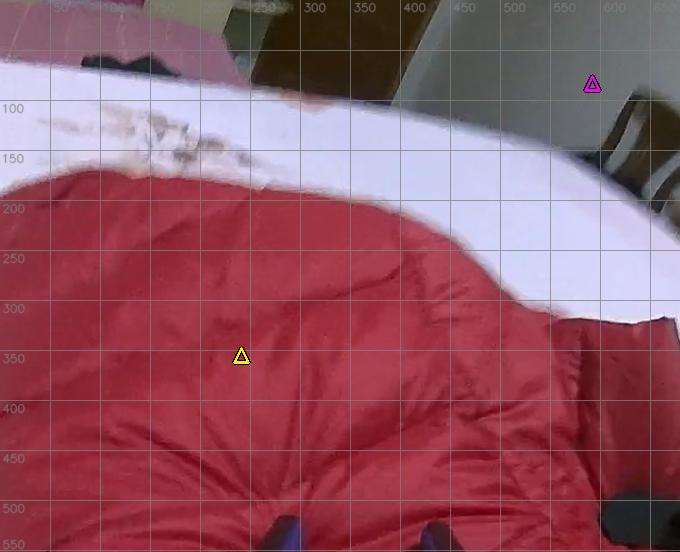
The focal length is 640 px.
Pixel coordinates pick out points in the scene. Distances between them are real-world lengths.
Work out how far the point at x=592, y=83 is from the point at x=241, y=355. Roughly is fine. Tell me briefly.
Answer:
approx 2.63m
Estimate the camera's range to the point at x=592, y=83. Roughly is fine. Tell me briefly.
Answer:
About 2.42m from the camera.
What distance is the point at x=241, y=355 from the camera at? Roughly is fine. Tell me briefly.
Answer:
Roughly 0.16m.
